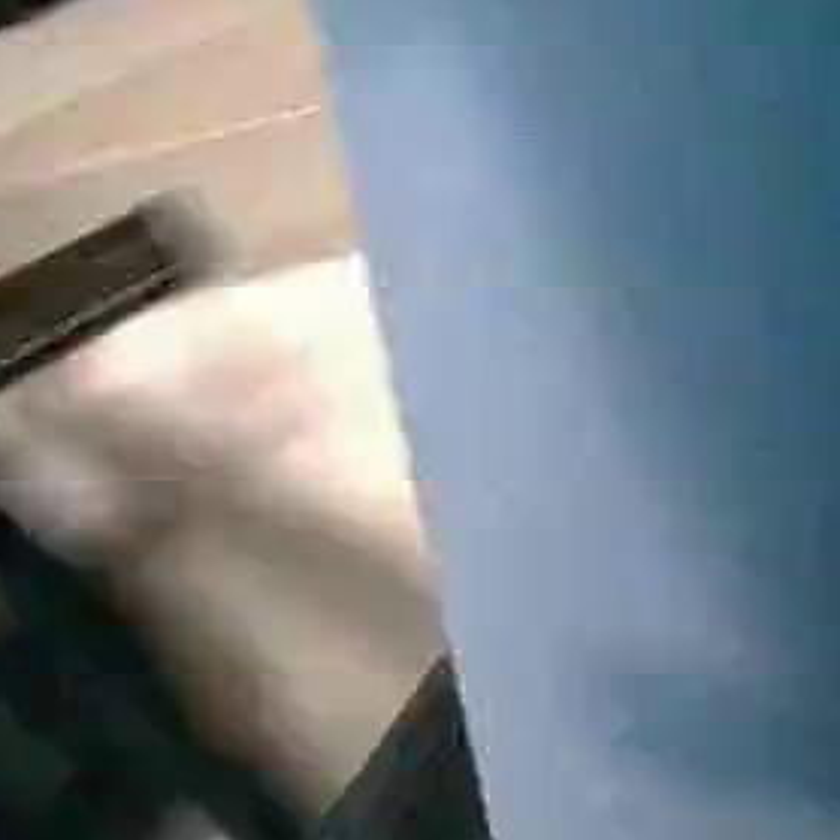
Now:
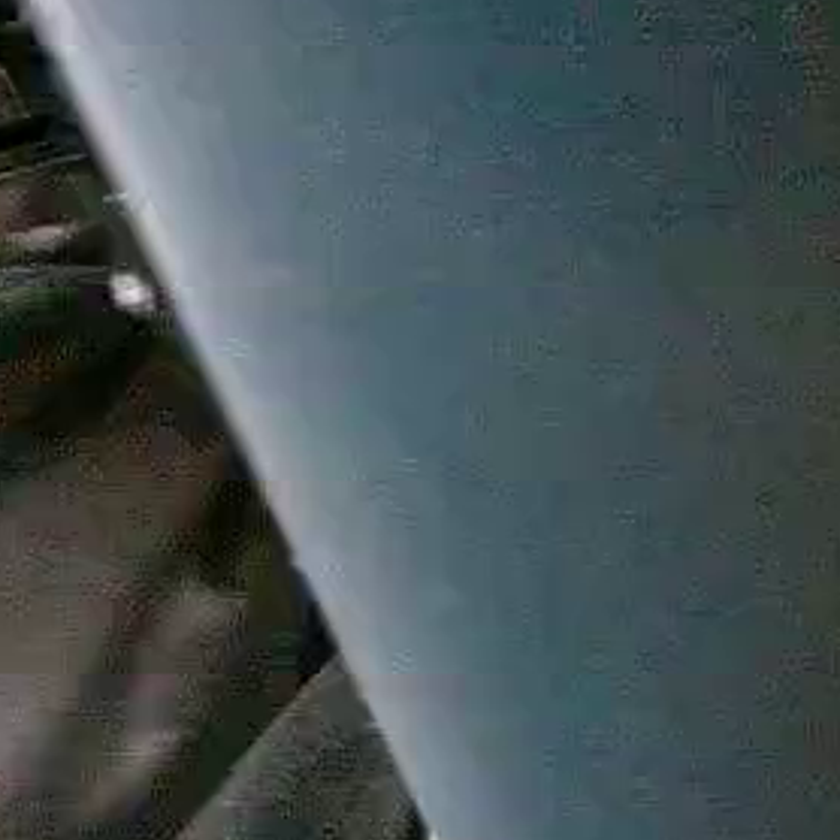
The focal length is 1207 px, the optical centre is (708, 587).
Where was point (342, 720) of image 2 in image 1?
on the gripper
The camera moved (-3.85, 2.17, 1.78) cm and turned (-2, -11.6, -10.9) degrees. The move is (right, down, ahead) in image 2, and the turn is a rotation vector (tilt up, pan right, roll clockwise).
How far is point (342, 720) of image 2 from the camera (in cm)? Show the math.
Same point in image 1: it moves with the camera, so can't triangulate
Depth by eye ~ 8.3 cm
